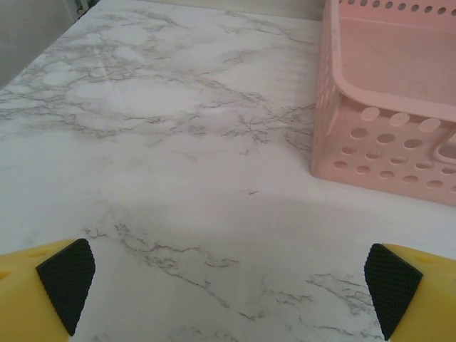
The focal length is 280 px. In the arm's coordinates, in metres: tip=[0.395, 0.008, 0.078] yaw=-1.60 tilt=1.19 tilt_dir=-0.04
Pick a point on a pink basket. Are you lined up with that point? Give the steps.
Pink basket: at (385, 135)
Spot straight below the gripper: (224, 306)
Gap right in the picture ≈ 0.085 m
Gap up in the picture ≈ 0.075 m
Picture right, in the arm's axes = (cos(yaw), sin(yaw)) = (cos(-1.60), sin(-1.60)) = (-0.029, -1.000)
Picture up, in the arm's axes = (-sin(yaw), cos(yaw)) = (1.000, -0.029)
Move = gap right × picture right + gap up × picture up = 0.085 × (-0.029, -1.000) + 0.075 × (1.000, -0.029) = (0.073, -0.087) m
Target = tip + move = (0.395, 0.008) + (0.073, -0.087) = (0.468, -0.079) m
Length of the move = √(0.073² + (-0.087)²) = 0.114 m
Lined up (within 0.02 m)? 0.114 ≥ 0.02, so no
